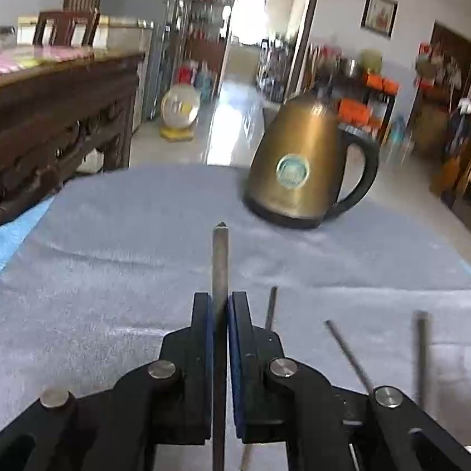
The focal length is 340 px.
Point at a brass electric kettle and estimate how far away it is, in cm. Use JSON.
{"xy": [296, 172], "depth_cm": 52.3}
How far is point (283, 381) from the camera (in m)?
0.071
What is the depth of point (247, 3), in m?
4.096
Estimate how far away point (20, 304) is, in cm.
31.4
